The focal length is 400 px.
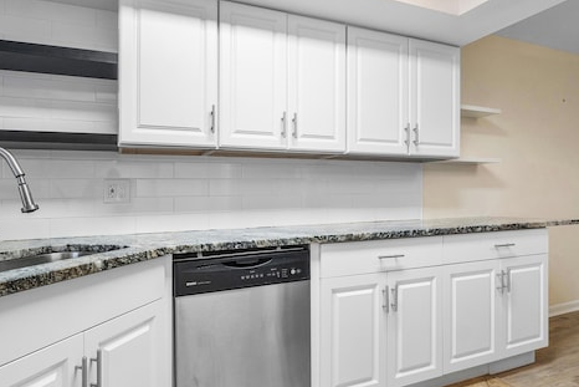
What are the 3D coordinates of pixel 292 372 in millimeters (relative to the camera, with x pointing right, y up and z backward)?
(12, -780, -1719)

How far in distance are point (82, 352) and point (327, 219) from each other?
1745mm

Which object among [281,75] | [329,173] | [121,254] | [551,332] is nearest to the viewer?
[121,254]

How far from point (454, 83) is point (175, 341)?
7.49 feet

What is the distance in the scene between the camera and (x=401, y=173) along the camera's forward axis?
2884 mm

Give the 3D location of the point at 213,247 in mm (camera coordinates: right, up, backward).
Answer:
(-304, -212, -1572)

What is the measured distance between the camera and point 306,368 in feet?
5.75

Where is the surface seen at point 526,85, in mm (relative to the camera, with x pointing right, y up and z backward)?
(1996, 908, -3571)

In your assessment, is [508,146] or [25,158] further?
[508,146]

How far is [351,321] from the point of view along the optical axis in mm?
1879

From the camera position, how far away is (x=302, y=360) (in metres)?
1.74

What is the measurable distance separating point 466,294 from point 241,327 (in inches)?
51.7

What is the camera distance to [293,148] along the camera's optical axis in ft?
7.10

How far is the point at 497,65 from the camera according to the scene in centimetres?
340

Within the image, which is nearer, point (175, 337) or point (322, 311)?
point (175, 337)

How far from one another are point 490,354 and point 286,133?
169 cm

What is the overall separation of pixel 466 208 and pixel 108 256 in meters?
2.76

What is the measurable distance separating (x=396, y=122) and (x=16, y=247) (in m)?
2.08

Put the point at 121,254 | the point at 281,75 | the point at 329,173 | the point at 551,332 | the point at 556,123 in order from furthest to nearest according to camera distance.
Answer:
the point at 556,123
the point at 551,332
the point at 329,173
the point at 281,75
the point at 121,254

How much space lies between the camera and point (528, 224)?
2426 millimetres

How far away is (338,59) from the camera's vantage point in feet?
7.53

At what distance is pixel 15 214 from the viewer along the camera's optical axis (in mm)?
1849

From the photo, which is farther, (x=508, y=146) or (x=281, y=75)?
(x=508, y=146)
